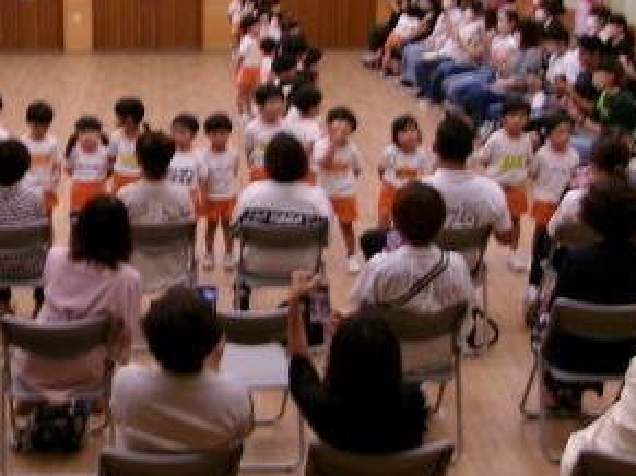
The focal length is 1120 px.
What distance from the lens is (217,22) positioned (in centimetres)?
1629

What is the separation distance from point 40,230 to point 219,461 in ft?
7.31

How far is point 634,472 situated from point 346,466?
0.80m

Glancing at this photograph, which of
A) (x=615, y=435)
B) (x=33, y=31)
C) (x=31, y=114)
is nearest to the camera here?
(x=615, y=435)

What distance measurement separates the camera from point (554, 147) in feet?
22.6

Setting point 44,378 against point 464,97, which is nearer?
point 44,378

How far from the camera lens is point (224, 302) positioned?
6494mm

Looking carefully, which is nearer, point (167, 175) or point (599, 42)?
point (167, 175)

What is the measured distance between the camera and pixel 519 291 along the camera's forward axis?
6.91 metres

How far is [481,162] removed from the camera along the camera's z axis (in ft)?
22.7

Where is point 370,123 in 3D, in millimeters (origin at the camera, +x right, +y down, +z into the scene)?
(523, -1162, 11423)

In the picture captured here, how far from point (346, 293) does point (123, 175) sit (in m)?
1.49

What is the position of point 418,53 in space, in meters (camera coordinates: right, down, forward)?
(1.16, -2.14, 13.10)

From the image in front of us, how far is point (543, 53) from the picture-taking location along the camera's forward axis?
1089 centimetres

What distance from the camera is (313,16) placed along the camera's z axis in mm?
16590

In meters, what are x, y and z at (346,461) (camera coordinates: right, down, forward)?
(0.07, 0.62, 3.25)

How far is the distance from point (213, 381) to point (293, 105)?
12.7 feet

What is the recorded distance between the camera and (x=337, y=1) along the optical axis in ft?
54.4

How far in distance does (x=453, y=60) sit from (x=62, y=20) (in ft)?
21.7

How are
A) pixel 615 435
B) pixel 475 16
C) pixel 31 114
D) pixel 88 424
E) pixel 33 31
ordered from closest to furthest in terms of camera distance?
pixel 615 435 → pixel 88 424 → pixel 31 114 → pixel 475 16 → pixel 33 31

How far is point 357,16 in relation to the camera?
1673 cm

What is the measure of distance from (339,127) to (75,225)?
2.54 meters

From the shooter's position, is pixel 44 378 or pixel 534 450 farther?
pixel 534 450
